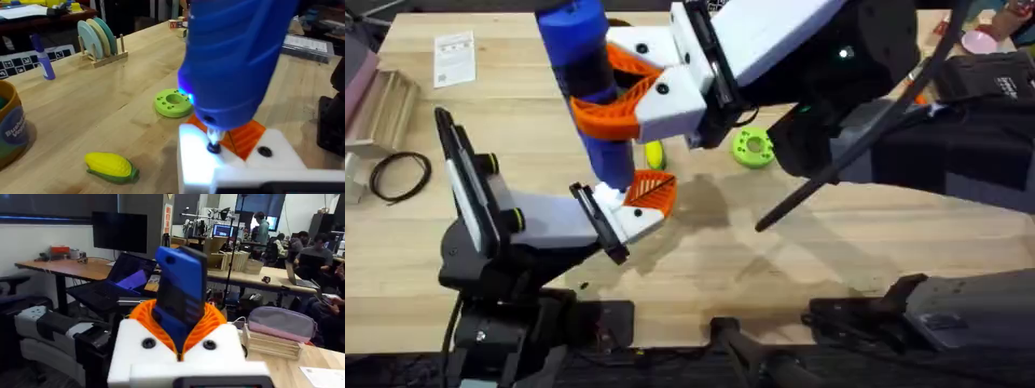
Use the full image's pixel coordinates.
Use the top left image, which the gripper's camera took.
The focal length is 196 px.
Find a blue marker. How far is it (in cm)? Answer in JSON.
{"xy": [44, 58], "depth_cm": 49.5}
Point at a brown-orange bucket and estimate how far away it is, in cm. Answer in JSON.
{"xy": [9, 132], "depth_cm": 29.2}
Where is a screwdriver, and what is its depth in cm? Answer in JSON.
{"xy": [236, 59], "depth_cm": 10.2}
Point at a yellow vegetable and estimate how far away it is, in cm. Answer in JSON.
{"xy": [110, 165], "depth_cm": 29.5}
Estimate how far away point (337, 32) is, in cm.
142.3
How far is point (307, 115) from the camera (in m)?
0.464
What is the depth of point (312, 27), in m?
1.482
